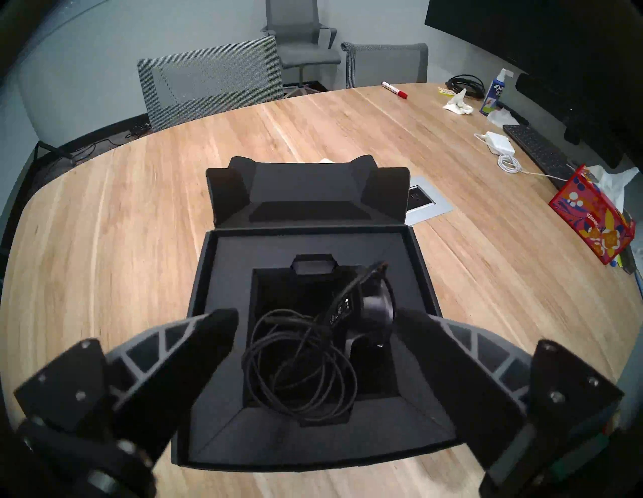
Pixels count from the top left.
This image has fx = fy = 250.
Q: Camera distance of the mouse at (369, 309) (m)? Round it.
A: Depth: 0.18 meters.
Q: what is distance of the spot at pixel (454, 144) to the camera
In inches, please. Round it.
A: About 27 inches.
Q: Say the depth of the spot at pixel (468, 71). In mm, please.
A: Roughly 1001 millimeters.
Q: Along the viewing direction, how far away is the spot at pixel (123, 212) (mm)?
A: Maybe 461 millimeters.
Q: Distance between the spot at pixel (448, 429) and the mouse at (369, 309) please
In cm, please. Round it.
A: Somewhere around 12 centimeters.
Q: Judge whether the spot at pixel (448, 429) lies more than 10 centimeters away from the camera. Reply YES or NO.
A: YES
